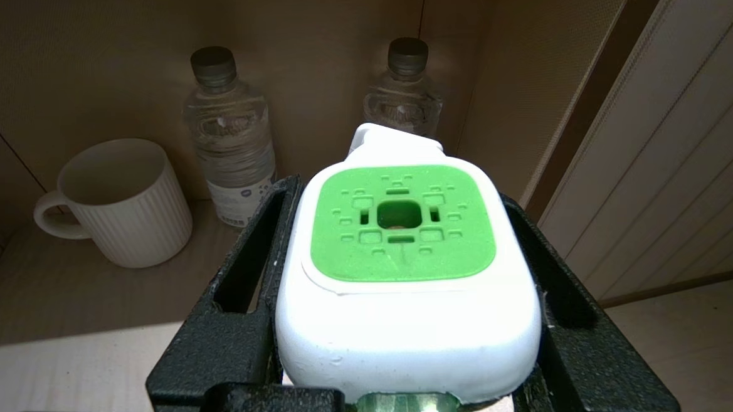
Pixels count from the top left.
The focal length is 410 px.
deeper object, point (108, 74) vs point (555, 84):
Point (108, 74).
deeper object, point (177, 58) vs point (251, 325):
Point (177, 58).
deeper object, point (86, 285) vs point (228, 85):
Point (86, 285).
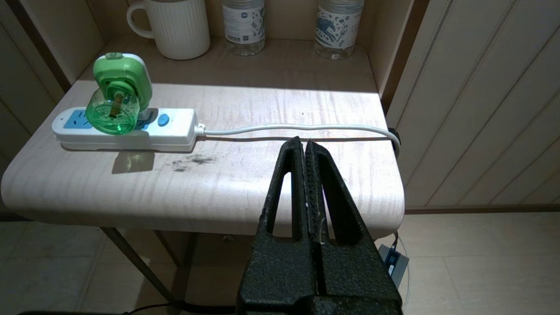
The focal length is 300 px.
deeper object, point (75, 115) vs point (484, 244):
Point (484, 244).
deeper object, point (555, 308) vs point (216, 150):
Point (555, 308).
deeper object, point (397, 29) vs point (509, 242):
Point (509, 242).
